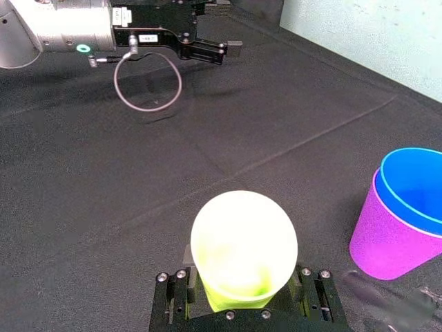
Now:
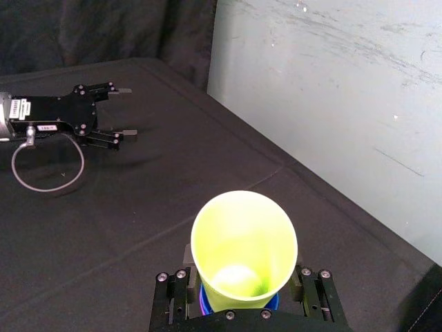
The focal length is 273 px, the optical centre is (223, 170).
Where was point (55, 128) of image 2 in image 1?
[156, 39]
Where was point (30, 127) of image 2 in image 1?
[132, 36]
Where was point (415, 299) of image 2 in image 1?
out of view
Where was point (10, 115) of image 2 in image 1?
[113, 22]
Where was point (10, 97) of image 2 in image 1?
[111, 6]
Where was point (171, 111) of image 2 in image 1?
[254, 46]
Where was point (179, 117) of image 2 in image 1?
[265, 52]
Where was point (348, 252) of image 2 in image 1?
out of view
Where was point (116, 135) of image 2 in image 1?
[220, 46]
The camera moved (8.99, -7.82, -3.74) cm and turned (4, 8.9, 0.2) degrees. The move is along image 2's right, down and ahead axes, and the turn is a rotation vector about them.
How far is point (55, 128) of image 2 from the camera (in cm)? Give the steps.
Match in image 1: (156, 39)
Lens distortion: small
With the camera's turn undone = (156, 39) rotated by (-4, -8.9, -0.2) degrees = (111, 56)
Parallax in y = 56 − 128 = -72 px
Pixels from centre = 56 − 170 = -114 px
Depth = (focal length × move down − pixels from centre × move ahead) ÷ parallax = (273 × (-7.82) − (-114) × (-3.74)) ÷ (-72) = (-2134.86 − 426.36) ÷ (-72) = -2561.22 ÷ (-72) = 35.6 cm
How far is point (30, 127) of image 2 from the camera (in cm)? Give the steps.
Match in image 1: (132, 36)
Lens distortion: small
With the camera's turn undone = (132, 36) rotated by (-4, -8.9, -0.2) degrees = (85, 51)
Parallax in y = 51 − 127 = -76 px
Pixels from centre = 51 − 170 = -119 px
Depth = (focal length × move down − pixels from centre × move ahead) ÷ parallax = (273 × (-7.82) − (-119) × (-3.74)) ÷ (-76) = (-2134.86 − 445.06) ÷ (-76) = -2579.92 ÷ (-76) = 33.9 cm
